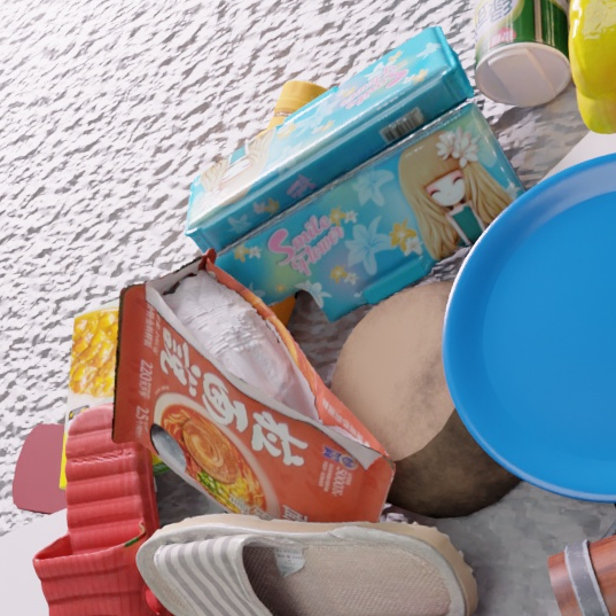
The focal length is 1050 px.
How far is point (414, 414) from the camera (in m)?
0.668
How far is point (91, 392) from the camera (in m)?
0.879
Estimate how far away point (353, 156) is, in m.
0.710
